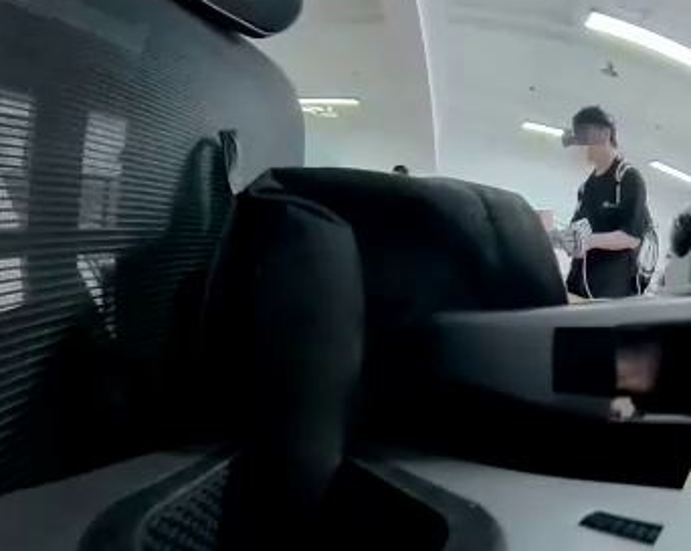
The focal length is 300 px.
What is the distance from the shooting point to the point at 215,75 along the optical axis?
0.21 m

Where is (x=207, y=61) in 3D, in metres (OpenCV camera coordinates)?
(-0.106, -0.180, 0.206)

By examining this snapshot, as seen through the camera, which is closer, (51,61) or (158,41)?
(51,61)

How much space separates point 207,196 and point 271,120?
143mm

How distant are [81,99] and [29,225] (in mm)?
75

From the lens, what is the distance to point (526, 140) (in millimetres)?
4378

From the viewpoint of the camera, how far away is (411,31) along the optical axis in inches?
65.52

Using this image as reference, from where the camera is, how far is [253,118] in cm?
27.0

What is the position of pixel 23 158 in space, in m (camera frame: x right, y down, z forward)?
(-0.135, -0.054, 0.082)

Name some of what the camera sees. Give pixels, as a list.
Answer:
- dark strap (287, 362)
- person (609, 212)

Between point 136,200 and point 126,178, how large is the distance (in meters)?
0.01

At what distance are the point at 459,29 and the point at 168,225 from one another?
4005mm

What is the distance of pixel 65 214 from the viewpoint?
0.11m

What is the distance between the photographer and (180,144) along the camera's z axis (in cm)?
18.6

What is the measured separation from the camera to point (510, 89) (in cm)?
366.8

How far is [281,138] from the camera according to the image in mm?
318

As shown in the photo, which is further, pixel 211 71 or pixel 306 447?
pixel 211 71

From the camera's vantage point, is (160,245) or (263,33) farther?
(263,33)
